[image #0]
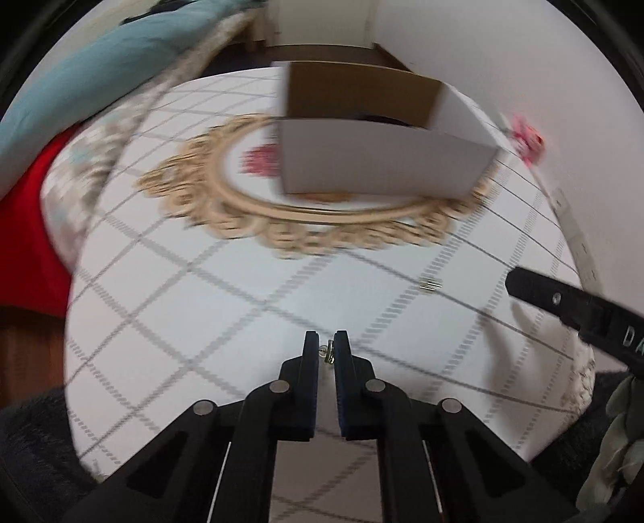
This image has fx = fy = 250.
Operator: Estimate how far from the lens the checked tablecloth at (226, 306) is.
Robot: 14.7 centimetres.
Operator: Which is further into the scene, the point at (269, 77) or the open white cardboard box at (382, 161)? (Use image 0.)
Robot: The point at (269, 77).
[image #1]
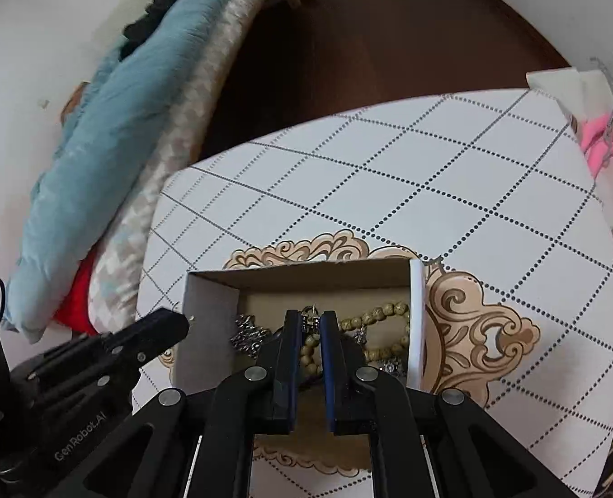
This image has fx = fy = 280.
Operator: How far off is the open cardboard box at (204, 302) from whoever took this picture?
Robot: 22.3 centimetres.
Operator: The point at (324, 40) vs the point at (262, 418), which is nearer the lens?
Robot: The point at (262, 418).
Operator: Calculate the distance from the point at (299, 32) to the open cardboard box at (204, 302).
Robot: 157.2 centimetres.
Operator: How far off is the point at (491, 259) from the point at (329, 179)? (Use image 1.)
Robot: 16.2 centimetres.
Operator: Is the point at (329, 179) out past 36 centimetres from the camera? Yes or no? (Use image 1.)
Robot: No.
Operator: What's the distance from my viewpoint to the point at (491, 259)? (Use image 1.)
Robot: 17.3 centimetres.
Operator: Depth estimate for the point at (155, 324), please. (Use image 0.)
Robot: 13.7 centimetres.
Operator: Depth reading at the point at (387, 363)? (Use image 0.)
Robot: 14.2 centimetres.
